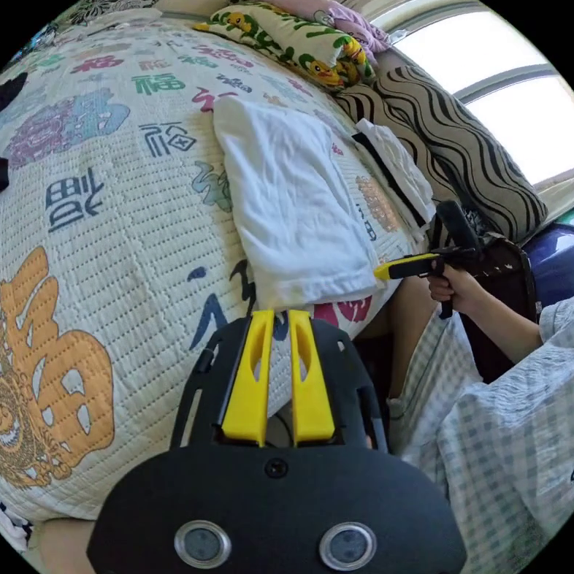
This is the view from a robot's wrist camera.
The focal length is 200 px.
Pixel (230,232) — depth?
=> 19.1 cm or so.
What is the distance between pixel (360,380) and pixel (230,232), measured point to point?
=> Approximately 17.0 cm.
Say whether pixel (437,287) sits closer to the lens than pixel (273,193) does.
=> No
